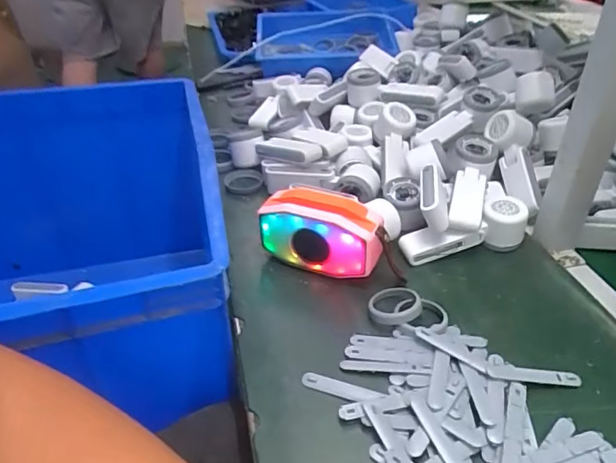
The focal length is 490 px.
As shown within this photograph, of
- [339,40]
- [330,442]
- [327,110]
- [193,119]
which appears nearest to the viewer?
[330,442]

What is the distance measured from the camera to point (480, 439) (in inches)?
16.58

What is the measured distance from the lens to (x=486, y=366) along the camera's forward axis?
1.551 ft

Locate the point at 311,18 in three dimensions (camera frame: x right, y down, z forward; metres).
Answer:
(0.008, -0.474, 1.096)

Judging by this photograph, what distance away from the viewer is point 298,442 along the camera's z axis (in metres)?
0.434

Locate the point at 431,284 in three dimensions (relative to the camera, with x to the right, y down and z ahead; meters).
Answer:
(0.147, 0.063, 0.582)

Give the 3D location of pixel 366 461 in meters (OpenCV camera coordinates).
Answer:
(0.049, 0.194, 0.412)

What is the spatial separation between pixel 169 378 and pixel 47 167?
0.575 metres

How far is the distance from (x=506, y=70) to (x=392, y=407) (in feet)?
2.110

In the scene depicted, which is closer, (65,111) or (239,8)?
(65,111)

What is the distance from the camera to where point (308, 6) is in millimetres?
1230

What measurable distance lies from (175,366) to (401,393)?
0.781 feet

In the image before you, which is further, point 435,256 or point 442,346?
point 435,256

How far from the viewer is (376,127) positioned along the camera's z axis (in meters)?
0.764

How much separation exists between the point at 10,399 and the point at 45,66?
2701 millimetres

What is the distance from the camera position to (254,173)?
2.493 ft

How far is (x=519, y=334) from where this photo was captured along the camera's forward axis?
0.515 meters

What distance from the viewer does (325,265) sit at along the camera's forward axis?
1.912 feet

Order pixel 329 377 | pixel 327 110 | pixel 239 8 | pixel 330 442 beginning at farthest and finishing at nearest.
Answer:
pixel 239 8 > pixel 327 110 > pixel 329 377 > pixel 330 442

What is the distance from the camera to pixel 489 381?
0.461m

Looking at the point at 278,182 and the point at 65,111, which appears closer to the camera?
the point at 278,182

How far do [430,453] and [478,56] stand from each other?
761 mm

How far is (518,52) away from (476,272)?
0.476 m
